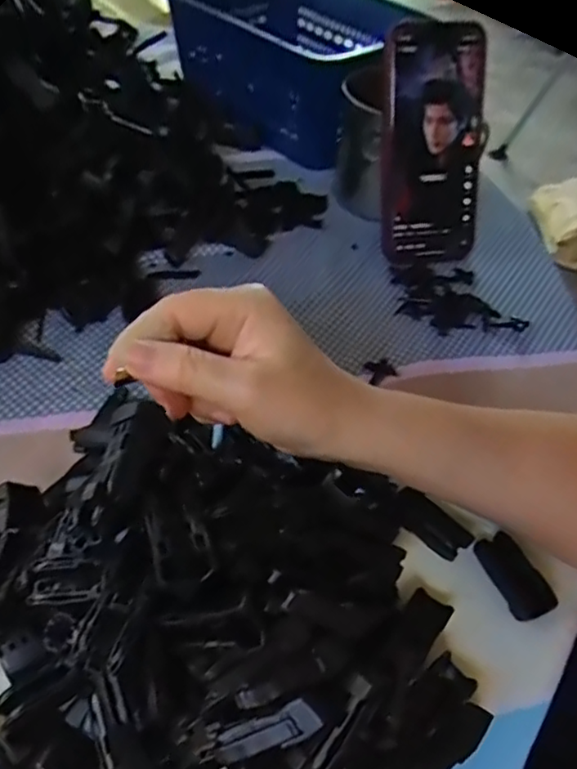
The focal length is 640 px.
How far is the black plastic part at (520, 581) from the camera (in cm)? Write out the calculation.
Edge pixels: (484, 538), (536, 619)
Actual size ≈ 5.0 cm
Size in the image = √((536 - 484)² + (619 - 538)²) = 96 px
Depth = focal length · actual size / size in the image = 640 · 5.0 / 96 = 33.3 cm
